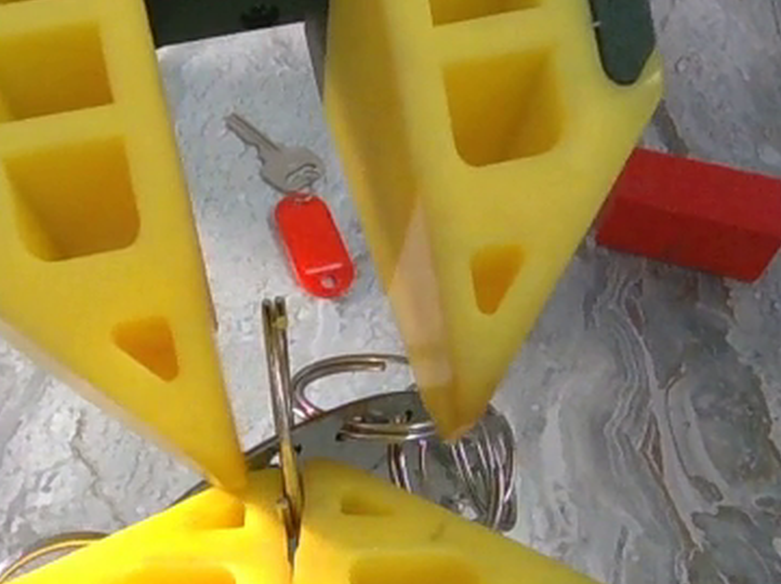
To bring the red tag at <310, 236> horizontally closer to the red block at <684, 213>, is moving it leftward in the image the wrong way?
Yes.
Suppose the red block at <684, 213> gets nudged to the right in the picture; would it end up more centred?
No.
